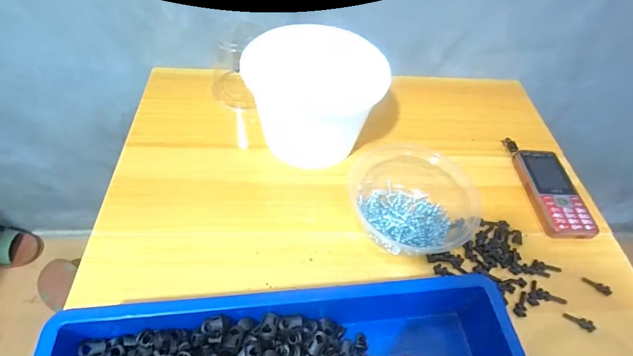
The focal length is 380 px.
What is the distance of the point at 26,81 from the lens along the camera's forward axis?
60.1 centimetres

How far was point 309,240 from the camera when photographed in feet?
1.367

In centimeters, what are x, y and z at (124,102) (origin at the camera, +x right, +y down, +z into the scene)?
(-32.7, -12.8, 64.1)

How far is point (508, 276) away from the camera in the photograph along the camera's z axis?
40.7 centimetres

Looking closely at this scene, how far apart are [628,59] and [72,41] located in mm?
875

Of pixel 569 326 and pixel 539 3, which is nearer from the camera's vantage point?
pixel 569 326

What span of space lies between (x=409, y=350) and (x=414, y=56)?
42.7 centimetres

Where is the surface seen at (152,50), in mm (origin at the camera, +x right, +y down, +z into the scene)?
(-247, -193, 568)

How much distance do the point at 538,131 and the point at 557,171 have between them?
89 mm

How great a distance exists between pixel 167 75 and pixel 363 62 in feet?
1.034

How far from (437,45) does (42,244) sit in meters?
0.989

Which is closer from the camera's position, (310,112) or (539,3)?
(310,112)

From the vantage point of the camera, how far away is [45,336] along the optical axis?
28.0cm

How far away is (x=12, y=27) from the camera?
524 millimetres

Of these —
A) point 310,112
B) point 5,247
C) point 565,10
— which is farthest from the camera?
point 5,247

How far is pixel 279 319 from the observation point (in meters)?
0.314

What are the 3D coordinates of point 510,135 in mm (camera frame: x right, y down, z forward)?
(279, -61, 542)

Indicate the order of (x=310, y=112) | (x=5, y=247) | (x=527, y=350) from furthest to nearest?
(x=5, y=247) → (x=310, y=112) → (x=527, y=350)

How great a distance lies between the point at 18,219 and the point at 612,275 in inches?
44.79

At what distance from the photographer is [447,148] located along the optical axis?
1.750 feet

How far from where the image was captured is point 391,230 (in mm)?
403

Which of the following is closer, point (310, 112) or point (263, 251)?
point (263, 251)

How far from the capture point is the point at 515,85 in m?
0.614
